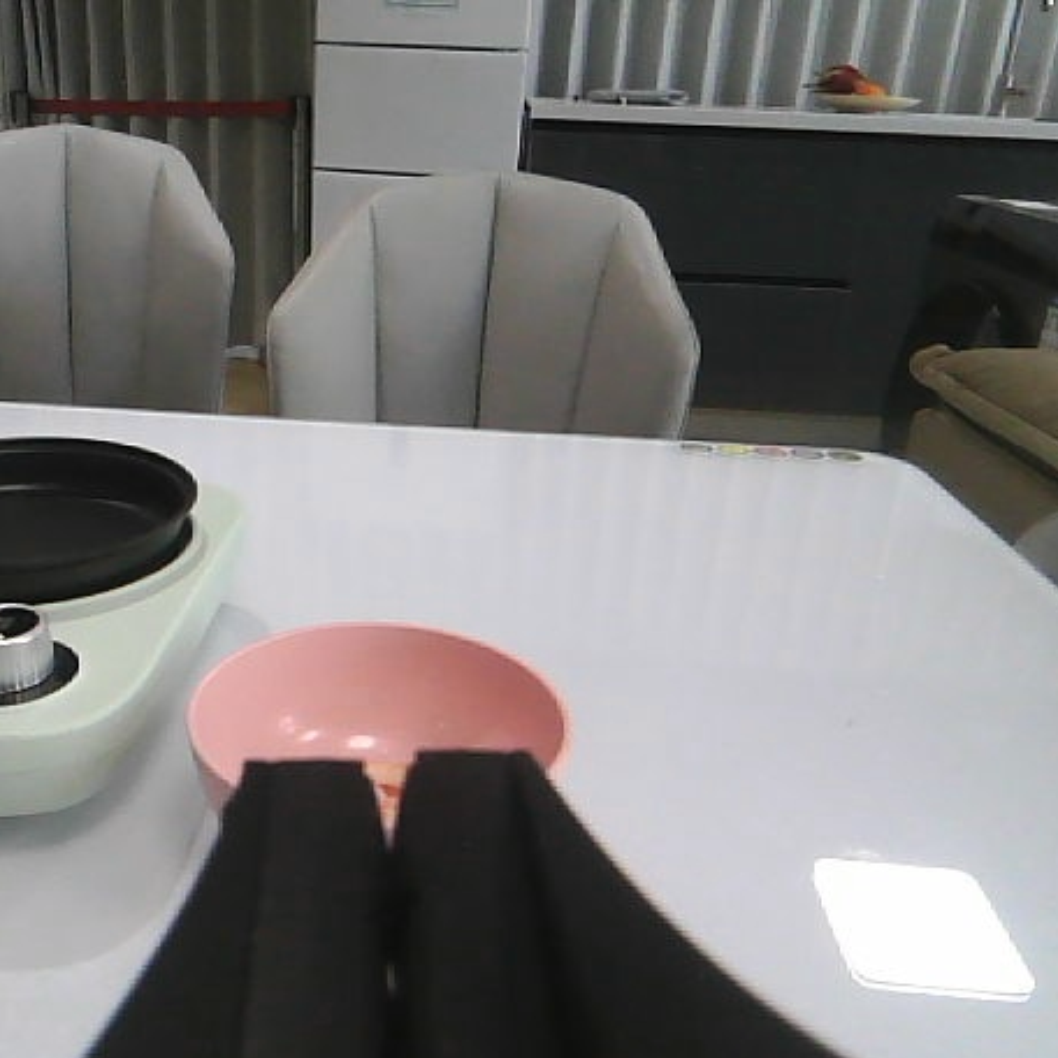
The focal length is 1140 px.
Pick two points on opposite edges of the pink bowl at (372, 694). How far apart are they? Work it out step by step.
Actual span ≈ 12.9 cm
Edge pixels: (189, 721), (564, 721)
Span in the image = 564 - 189 = 375 px
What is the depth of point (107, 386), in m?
1.807
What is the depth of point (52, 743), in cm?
37.7
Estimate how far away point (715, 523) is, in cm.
74.0
